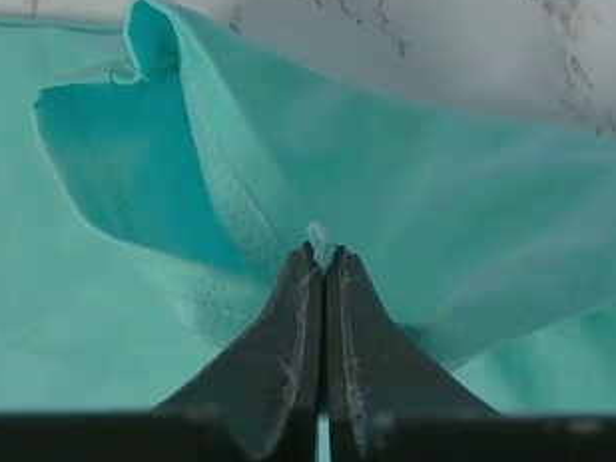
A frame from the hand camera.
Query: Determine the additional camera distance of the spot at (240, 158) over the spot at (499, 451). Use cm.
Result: approx. 17.2 centimeters
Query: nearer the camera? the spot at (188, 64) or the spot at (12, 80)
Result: the spot at (188, 64)
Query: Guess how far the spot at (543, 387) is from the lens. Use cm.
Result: approx. 23.3 centimeters
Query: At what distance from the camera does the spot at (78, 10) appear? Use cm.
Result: approx. 25.9 centimeters
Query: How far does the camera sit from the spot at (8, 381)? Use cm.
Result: approx. 29.3 centimeters
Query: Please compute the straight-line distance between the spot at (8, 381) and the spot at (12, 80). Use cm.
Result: approx. 10.9 centimeters
